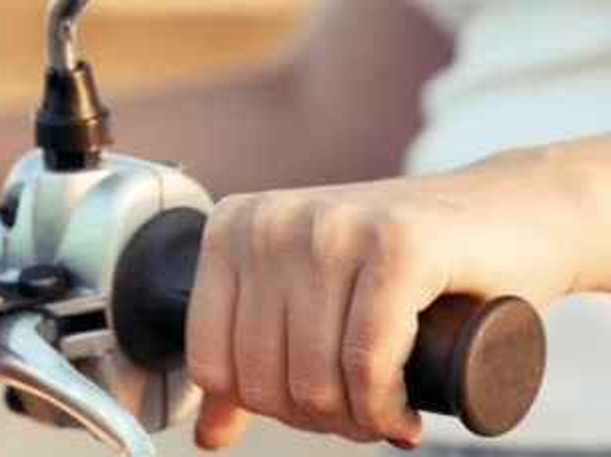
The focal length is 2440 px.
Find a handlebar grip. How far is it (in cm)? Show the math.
Position in the image: (436, 370)
Edge pixels: (116, 278), (544, 374)
Size in the image = √((544 - 116)² + (374 - 278)²) = 439 px
Real size ≈ 11.9 cm
Depth = focal length · real size / size in the image = 2440 · 11.9 / 439 = 66.1 cm
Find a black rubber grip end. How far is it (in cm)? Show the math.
Position in the image: (478, 362)
Edge pixels: (410, 398), (544, 326)
Size in the image = √((544 - 410)² + (398 - 326)²) = 152 px
Real size ≈ 4.1 cm
Depth = focal length · real size / size in the image = 2440 · 4.1 / 152 = 65.8 cm
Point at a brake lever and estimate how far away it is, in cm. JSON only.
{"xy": [66, 394], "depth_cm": 66.6}
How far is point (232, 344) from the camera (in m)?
0.688
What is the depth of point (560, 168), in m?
0.702
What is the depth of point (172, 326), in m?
0.724
